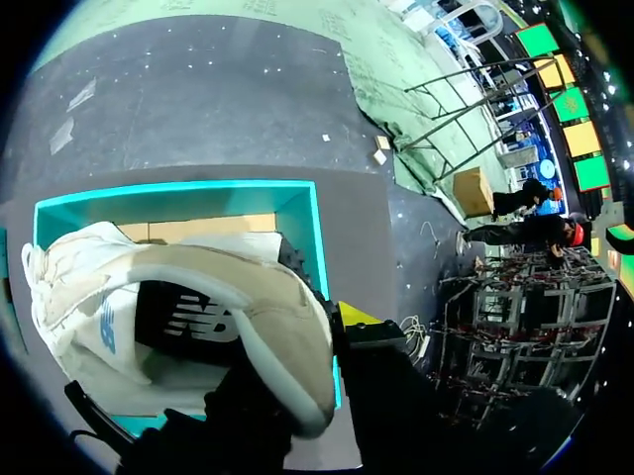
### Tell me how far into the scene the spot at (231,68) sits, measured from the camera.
109.2 cm

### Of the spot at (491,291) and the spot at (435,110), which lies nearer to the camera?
the spot at (491,291)

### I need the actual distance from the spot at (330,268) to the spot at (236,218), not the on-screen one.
19.3 cm

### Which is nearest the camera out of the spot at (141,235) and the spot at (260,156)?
the spot at (141,235)

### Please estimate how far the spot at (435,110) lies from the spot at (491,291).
249.8 cm

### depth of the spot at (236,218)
30.8 cm

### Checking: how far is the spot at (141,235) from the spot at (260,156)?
102.0 cm

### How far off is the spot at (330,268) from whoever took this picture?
39.0 cm

